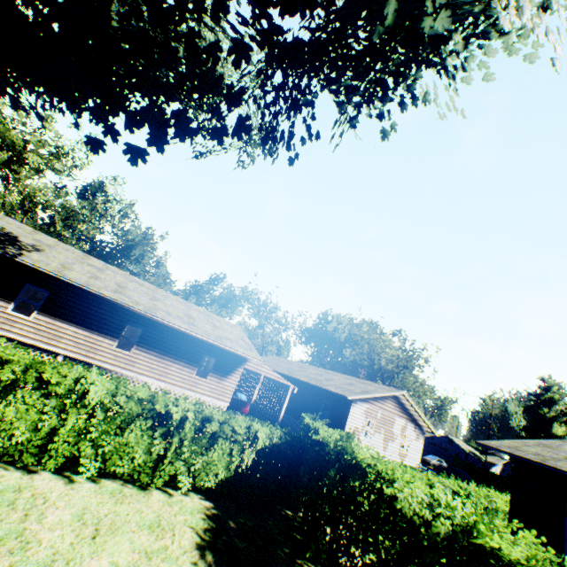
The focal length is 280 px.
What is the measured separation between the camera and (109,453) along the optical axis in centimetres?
693

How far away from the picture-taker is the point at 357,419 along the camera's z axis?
2202cm

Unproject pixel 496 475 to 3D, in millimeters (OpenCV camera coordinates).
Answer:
(28677, 25815, 38156)

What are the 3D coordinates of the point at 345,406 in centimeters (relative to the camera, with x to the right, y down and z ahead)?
(488, 960, 2217)

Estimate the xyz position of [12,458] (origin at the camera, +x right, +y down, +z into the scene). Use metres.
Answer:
(-6.01, 3.88, 6.29)

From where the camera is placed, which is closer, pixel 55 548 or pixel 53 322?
pixel 55 548

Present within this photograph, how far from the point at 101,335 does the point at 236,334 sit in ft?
30.5

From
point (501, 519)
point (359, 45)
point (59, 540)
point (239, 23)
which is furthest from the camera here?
point (501, 519)

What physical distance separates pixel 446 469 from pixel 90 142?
165 feet

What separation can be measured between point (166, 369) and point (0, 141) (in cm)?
2664

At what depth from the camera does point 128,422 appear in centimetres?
735

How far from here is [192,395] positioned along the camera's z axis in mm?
18266

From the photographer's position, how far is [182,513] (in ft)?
23.1

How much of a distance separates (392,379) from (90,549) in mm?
74279

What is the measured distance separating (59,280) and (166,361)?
728 centimetres

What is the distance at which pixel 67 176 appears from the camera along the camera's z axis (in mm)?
73000

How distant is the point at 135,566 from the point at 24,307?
79.4ft

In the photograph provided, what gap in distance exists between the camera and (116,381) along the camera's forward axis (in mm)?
7664

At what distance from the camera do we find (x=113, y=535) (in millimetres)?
5480

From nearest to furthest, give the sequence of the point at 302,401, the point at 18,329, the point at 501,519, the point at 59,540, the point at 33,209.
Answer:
the point at 59,540, the point at 18,329, the point at 501,519, the point at 302,401, the point at 33,209

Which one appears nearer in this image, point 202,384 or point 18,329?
point 18,329

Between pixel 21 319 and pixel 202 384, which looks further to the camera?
pixel 202 384

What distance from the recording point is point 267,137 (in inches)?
296
